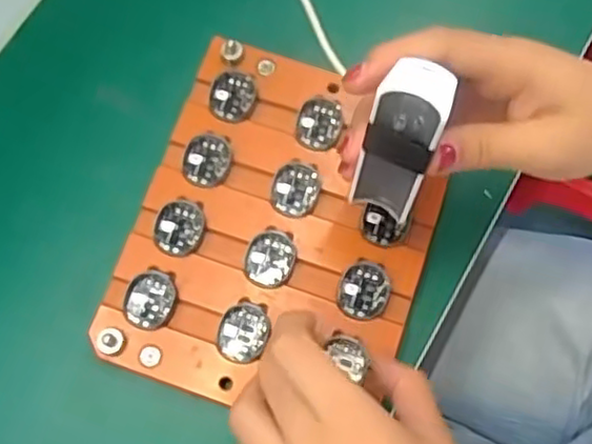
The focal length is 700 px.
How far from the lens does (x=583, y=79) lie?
11.43 inches

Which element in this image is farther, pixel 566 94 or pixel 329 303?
pixel 329 303

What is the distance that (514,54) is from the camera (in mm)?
280

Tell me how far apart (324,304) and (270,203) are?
0.060m

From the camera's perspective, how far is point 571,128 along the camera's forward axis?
0.958ft

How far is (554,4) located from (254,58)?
12.30 inches

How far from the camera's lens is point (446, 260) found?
0.374 metres

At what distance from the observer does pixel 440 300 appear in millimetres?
371

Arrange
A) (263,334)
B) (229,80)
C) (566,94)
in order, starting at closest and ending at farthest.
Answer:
1. (566,94)
2. (263,334)
3. (229,80)

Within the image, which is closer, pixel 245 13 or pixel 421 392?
pixel 421 392

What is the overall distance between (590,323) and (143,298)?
29.5 cm

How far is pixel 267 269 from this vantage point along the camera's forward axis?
0.362 meters

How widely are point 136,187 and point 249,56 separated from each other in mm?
97

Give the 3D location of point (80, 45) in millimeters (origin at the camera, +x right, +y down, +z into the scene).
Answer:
(-123, -101, 399)

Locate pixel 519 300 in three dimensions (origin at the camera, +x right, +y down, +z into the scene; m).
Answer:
(0.151, 0.053, 0.480)

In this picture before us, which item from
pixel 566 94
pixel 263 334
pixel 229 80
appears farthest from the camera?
pixel 229 80

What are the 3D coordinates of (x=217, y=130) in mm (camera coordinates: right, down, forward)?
(-43, -49, 382)

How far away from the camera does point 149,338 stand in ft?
1.153

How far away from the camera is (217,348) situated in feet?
1.153

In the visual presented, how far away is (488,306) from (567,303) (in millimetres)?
51

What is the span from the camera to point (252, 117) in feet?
1.270

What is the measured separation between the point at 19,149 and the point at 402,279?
22.0 centimetres

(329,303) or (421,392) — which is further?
(329,303)
